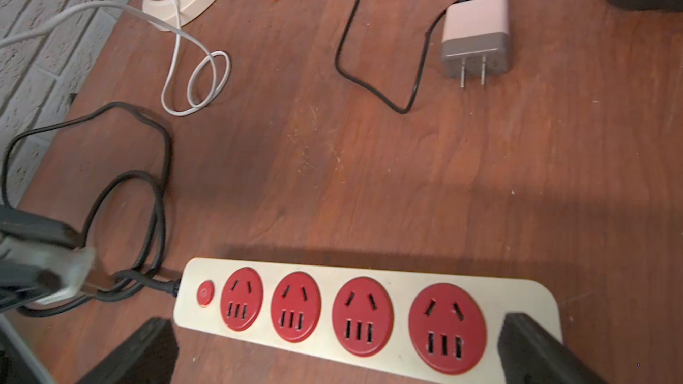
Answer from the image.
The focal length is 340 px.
- Which sits nearest the claw tips: the pink-and-grey adapter at (478, 35) or the power strip at (363, 316)?
= power strip
- Along the direction of approach, how far does the flat white plug at (25, 256) lie ahead of the tips in centimetres? Just the number.
= 4.9
- Which direction and how far sideways to align the fingertips with the red button at (206, 293) in centimetres?
= left by 9.6
